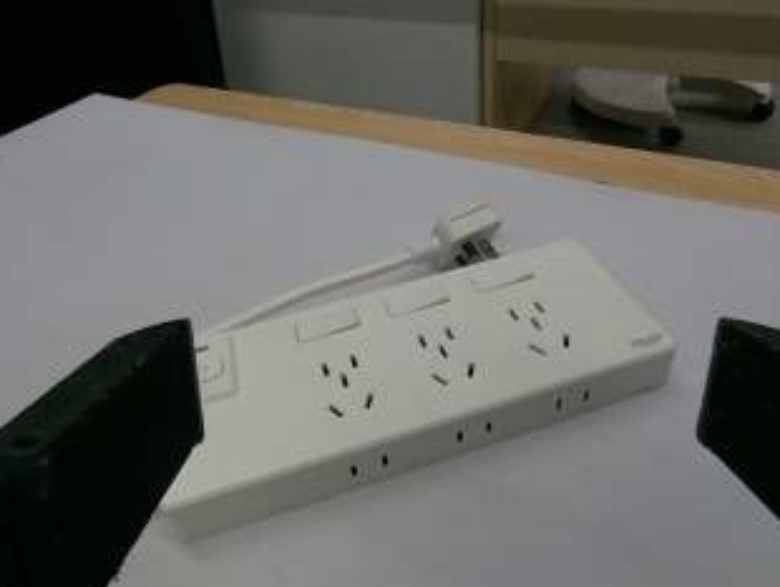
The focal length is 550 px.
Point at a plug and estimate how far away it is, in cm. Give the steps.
Location: (464, 230)
Edges: (441, 244), (499, 226)
Span in the image = sqrt((499 - 441)**2 + (244 - 226)**2) = 61 px
Actual span ~ 3.5 cm
Depth = focal length * actual span / span in the image = 550 * 3.5 / 61 = 31.6 cm
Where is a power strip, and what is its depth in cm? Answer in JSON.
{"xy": [368, 384], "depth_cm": 22.6}
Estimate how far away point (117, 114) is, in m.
0.56
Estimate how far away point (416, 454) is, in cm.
21.6
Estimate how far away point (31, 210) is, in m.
0.42
